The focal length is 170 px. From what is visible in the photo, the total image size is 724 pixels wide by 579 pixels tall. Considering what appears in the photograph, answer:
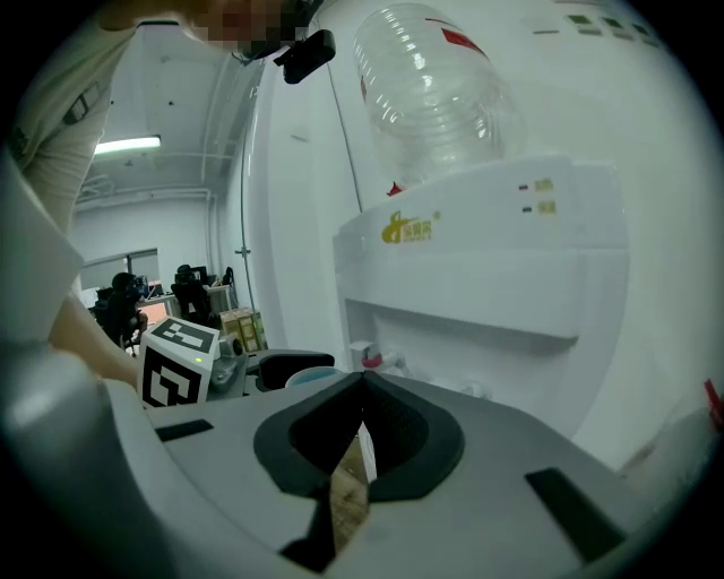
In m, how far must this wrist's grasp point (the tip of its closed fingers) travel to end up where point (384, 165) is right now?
0.540

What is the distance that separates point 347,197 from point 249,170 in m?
0.398

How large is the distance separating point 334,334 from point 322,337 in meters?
0.054

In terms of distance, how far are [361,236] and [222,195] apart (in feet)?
13.962

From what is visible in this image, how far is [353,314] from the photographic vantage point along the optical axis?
0.248 metres

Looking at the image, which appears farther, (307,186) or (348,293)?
(307,186)

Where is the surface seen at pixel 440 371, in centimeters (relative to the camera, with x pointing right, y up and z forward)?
(8.8, -9.4, 17.5)

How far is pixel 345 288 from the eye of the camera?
23.9 cm

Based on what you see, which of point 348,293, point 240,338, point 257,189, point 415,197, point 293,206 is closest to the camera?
point 415,197

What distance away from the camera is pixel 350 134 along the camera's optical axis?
492mm

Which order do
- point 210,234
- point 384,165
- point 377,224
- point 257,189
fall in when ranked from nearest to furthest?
point 377,224 → point 384,165 → point 257,189 → point 210,234

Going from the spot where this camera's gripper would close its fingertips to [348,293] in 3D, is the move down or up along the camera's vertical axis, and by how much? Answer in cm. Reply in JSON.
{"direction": "up", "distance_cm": 4.7}

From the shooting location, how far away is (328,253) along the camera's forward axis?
0.668 meters

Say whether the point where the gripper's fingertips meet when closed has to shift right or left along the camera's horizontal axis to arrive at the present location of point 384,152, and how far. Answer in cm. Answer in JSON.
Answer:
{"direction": "right", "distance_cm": 6.9}

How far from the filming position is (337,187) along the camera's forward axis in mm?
575

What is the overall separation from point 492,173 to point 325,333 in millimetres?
741

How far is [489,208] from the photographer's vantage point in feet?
0.298

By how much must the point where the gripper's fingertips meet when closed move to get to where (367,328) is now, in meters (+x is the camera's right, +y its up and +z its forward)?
(0.013, -0.007, 0.149)

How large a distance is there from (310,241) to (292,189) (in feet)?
0.747

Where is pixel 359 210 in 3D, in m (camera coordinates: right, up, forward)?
(-0.013, 0.254, 0.528)

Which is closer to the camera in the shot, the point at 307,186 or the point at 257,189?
the point at 257,189

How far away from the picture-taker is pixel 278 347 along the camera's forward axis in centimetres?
60.1

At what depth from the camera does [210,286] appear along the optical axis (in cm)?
266.3

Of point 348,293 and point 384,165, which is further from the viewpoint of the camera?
point 384,165

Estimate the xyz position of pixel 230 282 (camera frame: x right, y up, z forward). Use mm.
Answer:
(-2538, 129, 2791)

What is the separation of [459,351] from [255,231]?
2.191 feet

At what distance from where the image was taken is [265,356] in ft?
0.632
